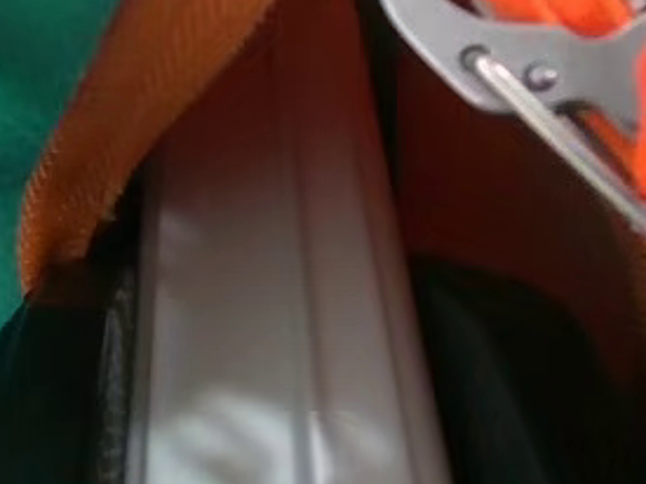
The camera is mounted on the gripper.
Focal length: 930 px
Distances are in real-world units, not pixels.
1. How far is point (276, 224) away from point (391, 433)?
Around 23mm
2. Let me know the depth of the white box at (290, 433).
Around 72mm
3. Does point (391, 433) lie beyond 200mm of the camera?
No
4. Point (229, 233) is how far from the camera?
Around 85mm
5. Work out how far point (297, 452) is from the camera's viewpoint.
Around 71mm
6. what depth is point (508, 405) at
Around 69mm
